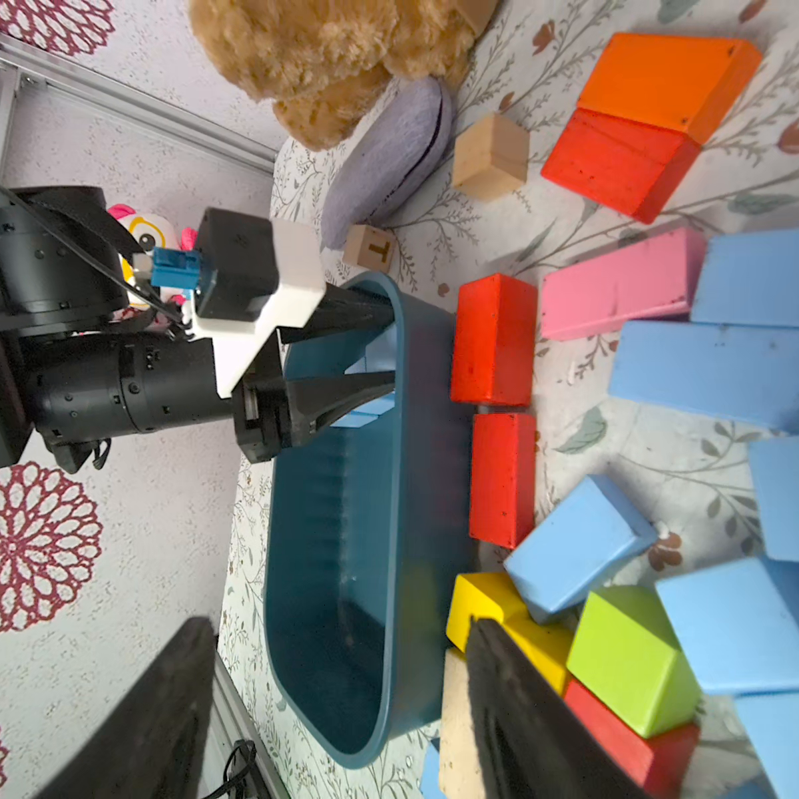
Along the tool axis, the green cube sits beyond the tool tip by 3.4 centimeters.
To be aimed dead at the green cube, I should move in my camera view down.
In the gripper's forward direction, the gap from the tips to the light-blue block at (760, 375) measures 6.7 centimeters.
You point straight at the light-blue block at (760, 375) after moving 13.2 centimeters right and 2.9 centimeters up.
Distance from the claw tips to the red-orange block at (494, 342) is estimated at 16.3 centimeters.
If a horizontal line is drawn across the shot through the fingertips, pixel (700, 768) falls below it.
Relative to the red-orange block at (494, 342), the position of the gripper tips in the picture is lower.
